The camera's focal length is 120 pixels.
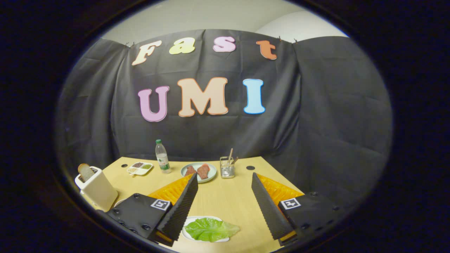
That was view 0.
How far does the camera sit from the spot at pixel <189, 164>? Close to 67.5 centimetres.
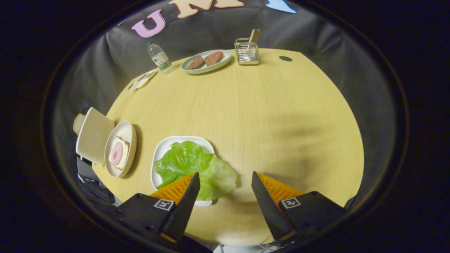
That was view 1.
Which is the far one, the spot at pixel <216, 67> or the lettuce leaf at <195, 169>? The spot at pixel <216, 67>, by depth.
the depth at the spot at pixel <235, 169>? About 18.9 centimetres from the camera.
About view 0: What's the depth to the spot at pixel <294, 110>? I'd estimate 81.9 centimetres.
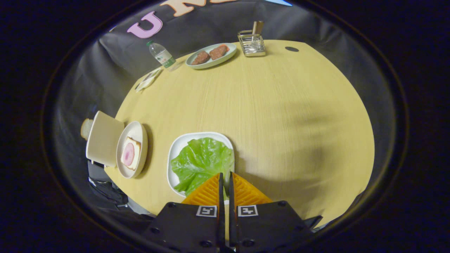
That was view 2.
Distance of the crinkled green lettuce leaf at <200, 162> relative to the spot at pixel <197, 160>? It's about 0.6 centimetres.
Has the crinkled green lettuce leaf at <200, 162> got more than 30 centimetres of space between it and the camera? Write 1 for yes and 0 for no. 0
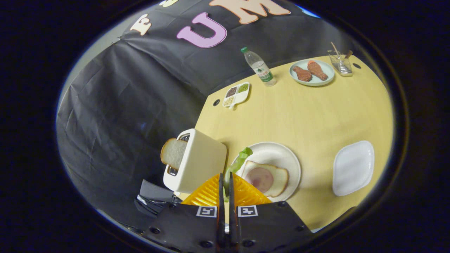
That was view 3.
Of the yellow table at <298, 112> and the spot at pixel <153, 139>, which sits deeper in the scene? The spot at pixel <153, 139> is further.
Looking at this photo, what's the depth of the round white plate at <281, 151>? It's roughly 28.3 centimetres from the lens.
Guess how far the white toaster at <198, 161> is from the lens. The white toaster at <198, 161> sits about 30.9 centimetres away.
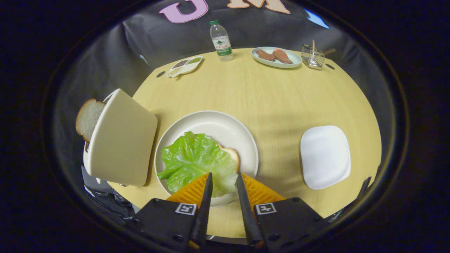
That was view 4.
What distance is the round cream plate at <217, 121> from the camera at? 24.2 centimetres.
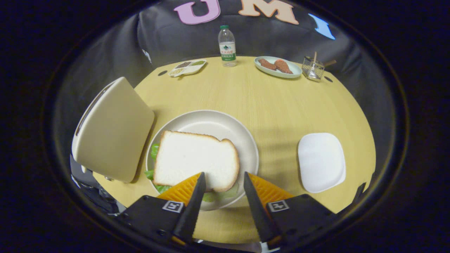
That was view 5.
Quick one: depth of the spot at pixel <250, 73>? Roughly 38.5 centimetres from the viewpoint.
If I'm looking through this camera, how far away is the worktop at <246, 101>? About 28.8 centimetres from the camera.
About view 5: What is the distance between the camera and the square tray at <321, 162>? Roughly 17.3 centimetres.
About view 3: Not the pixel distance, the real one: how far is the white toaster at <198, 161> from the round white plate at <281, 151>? Approximately 23.1 centimetres.
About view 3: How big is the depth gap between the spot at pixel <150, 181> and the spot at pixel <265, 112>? Something like 33.4 centimetres.
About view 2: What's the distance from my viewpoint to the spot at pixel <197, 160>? 18.4 centimetres or so.
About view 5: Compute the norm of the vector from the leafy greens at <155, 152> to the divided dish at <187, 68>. About 43.1 centimetres.
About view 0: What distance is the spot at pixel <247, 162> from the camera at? The spot at pixel <247, 162> sits about 81.8 centimetres away.
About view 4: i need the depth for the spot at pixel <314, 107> Looks like 23.1 centimetres.
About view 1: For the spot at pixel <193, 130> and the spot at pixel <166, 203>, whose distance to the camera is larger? The spot at pixel <193, 130>.
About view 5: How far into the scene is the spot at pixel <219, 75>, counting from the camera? It's roughly 38.5 centimetres from the lens.
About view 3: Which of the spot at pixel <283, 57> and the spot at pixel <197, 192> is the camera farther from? The spot at pixel <283, 57> is the more distant one.
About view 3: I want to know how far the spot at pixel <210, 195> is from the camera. I'd say 9.2 centimetres.
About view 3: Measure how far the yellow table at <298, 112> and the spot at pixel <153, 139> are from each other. Looks like 93.9 centimetres.
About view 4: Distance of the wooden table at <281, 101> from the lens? Maybe 25.5 centimetres.
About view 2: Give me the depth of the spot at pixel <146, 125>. I'd estimate 31.8 centimetres.
